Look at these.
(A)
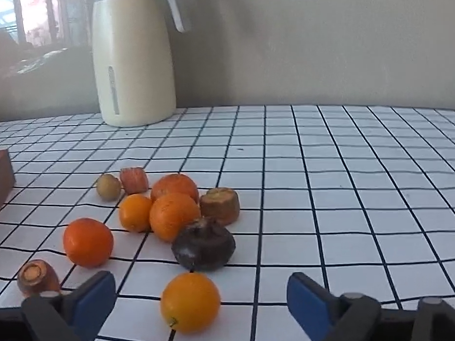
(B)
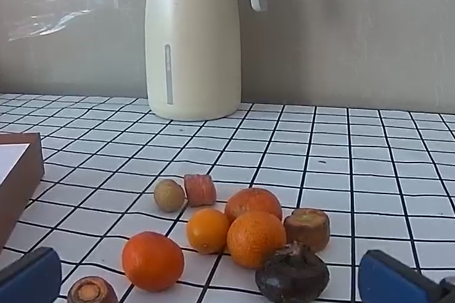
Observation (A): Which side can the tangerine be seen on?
left
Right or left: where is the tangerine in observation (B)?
left
